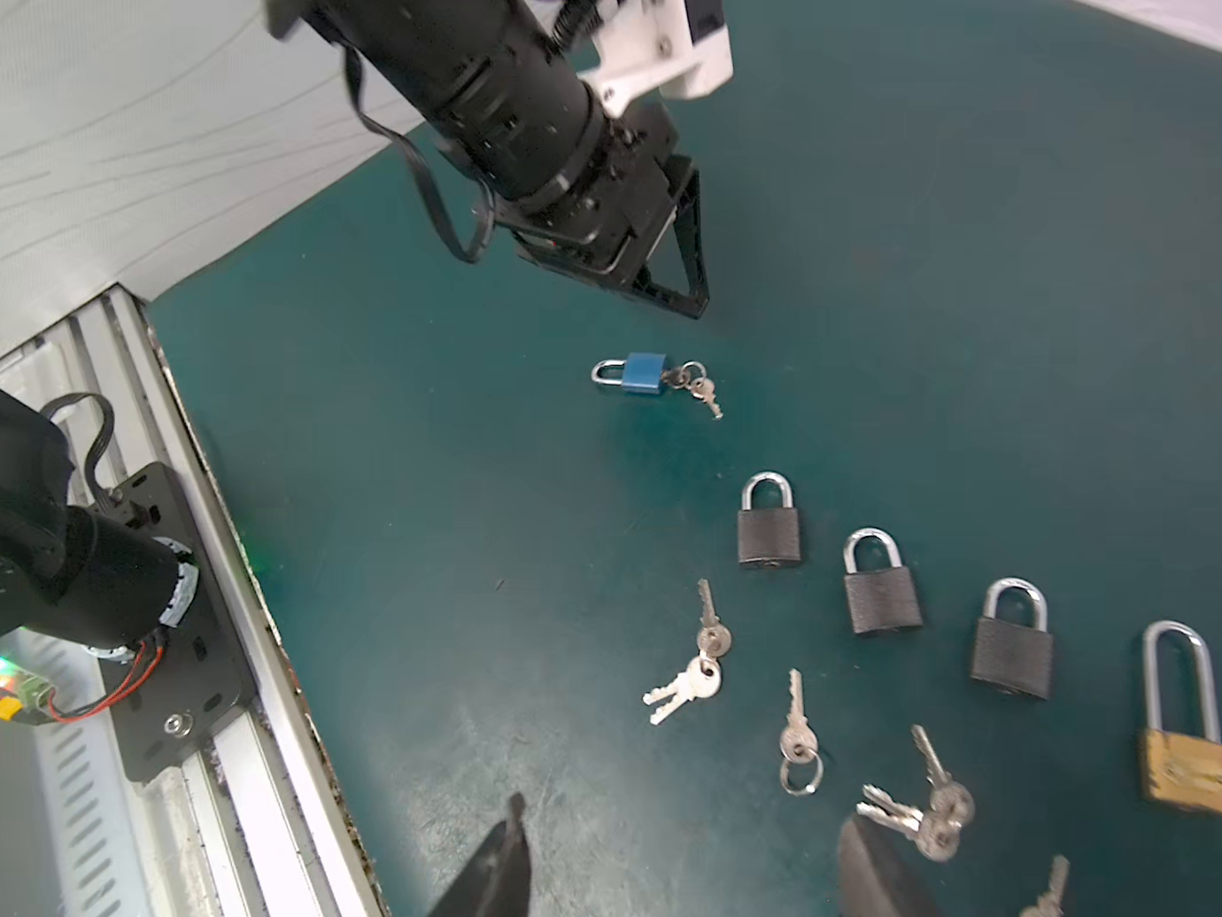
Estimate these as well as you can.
[request] If the brass padlock near x=1187, y=766 and the blue padlock near x=644, y=368 swapped places, which way would the blue padlock near x=644, y=368 have to move across the image, right or left?
[1] right
[2] left
[reply] [1]
[request] If a cover slid in from the right edge of the image, would the small key near x=696, y=681 be hidden after or before the black padlock near x=1009, y=648?
[1] after
[2] before
[reply] [1]
[request] If objects were handed over in order from the top of the image to the bottom, which of the brass padlock near x=1187, y=766 or the blue padlock near x=644, y=368 would be handed over first?
[1] the blue padlock
[2] the brass padlock
[reply] [1]
[request] If the arm adds an item to the left end of the row formed by the brass padlock near x=1187, y=766 and the small key near x=696, y=681, which one does it go next to, the small key near x=696, y=681 or the brass padlock near x=1187, y=766?
[1] the brass padlock
[2] the small key
[reply] [2]
[request] If pixels are streamed from the bottom row upward, does the blue padlock near x=644, y=368 arrive after the small key near x=696, y=681?
[1] yes
[2] no
[reply] [1]
[request] The arm sets a ruler down so it separates the blue padlock near x=644, y=368 from the black padlock near x=1009, y=648. Which side of the ruler is the black padlock near x=1009, y=648 on in the image, left or right?
[1] left
[2] right
[reply] [2]
